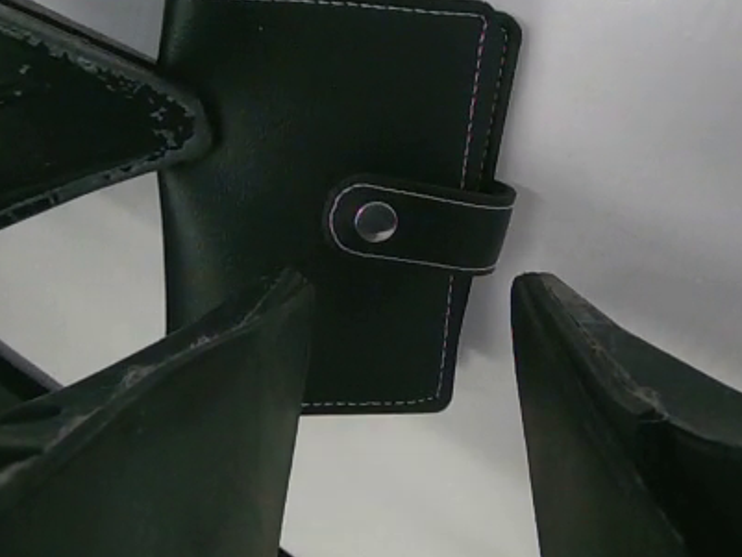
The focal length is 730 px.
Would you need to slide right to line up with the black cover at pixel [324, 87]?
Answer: nope
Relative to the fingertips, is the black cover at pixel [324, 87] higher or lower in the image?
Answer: The black cover at pixel [324, 87] is higher in the image.
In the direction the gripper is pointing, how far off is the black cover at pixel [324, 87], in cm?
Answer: That'd be 3.7 centimetres.
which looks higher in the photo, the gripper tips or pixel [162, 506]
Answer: In the photo, the gripper tips appear higher than pixel [162, 506].
